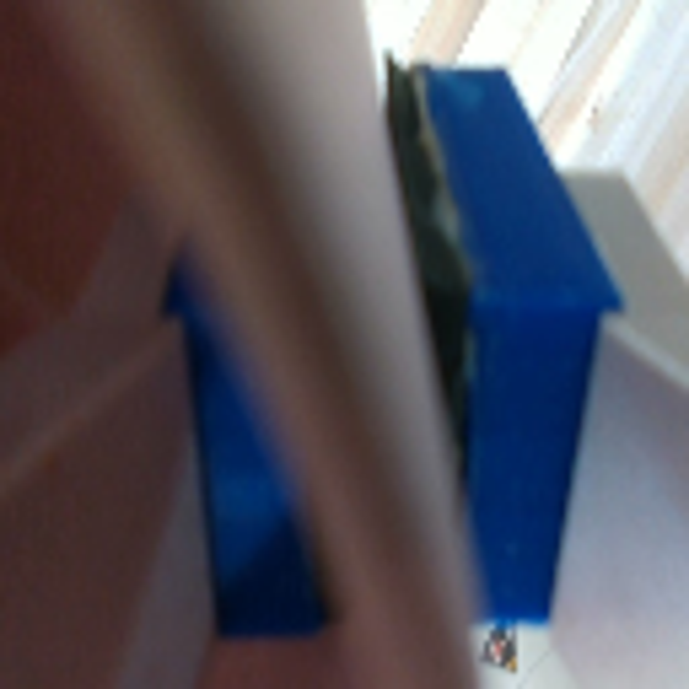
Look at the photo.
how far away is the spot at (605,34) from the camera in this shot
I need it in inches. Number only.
19.7
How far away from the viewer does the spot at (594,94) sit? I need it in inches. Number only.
20.1
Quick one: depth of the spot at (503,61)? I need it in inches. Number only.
19.3
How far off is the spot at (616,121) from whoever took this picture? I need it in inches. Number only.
20.5
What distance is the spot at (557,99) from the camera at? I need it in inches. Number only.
19.9
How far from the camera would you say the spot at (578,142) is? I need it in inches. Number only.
20.4
